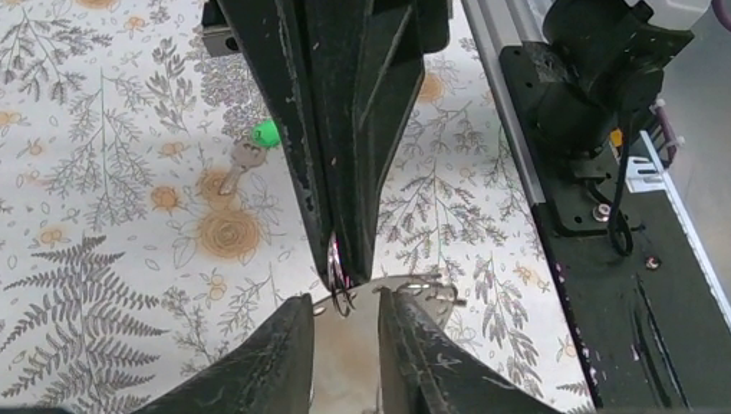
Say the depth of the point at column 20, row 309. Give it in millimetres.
Looks like 391 millimetres.
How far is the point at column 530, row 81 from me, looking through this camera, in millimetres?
Depth: 555 millimetres.
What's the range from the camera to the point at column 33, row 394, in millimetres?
It's 364 millimetres away.
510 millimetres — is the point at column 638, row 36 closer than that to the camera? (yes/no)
yes
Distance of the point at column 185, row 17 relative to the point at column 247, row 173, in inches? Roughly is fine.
Close to 7 inches.
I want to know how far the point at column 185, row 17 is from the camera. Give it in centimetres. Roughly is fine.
It's 56 centimetres away.
